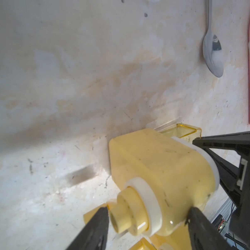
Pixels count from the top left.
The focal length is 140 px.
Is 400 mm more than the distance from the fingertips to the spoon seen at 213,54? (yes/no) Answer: yes
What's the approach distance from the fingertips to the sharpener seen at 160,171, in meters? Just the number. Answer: 0.007
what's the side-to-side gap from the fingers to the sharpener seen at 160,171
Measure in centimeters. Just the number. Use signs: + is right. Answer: +1.2
